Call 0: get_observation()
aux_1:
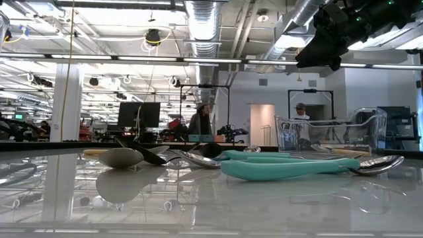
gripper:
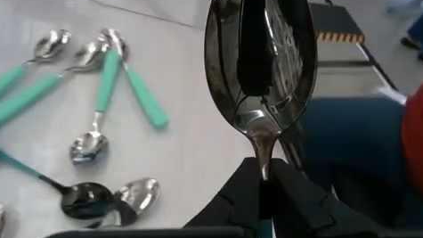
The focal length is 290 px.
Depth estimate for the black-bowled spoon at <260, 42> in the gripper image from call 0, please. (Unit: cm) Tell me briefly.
The depth is 9.8 cm.
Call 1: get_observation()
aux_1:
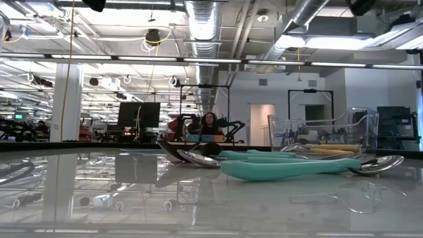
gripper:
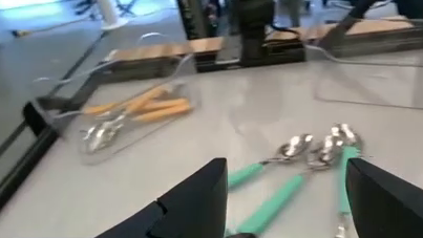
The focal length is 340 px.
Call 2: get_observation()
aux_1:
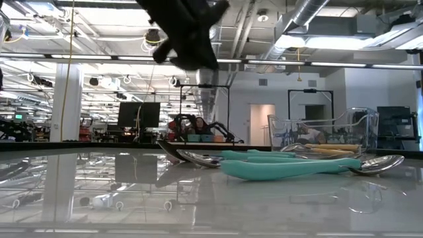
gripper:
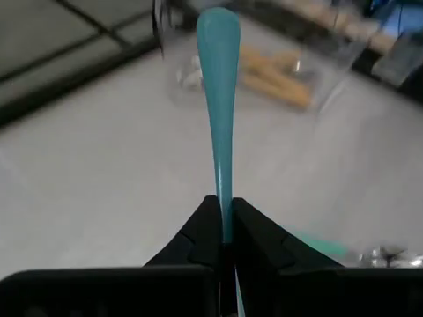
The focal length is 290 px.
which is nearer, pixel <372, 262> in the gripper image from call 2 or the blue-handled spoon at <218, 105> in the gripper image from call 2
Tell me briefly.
The blue-handled spoon at <218, 105> in the gripper image from call 2 is nearer the lens.
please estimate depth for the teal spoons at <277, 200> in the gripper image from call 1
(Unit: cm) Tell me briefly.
Close to 40.6 cm.
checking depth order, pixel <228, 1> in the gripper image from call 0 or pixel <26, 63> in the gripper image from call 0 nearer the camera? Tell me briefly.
Pixel <228, 1> in the gripper image from call 0 is nearer the lens.
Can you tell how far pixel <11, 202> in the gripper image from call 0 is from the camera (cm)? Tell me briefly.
Looks like 30.4 cm.
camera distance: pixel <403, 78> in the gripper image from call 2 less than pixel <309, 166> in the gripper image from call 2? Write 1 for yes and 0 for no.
0
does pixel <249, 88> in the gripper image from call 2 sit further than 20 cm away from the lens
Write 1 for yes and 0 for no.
1
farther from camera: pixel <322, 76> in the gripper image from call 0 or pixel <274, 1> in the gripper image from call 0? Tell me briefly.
Pixel <322, 76> in the gripper image from call 0 is farther.
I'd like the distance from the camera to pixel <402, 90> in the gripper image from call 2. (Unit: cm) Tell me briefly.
Close to 44.7 cm.
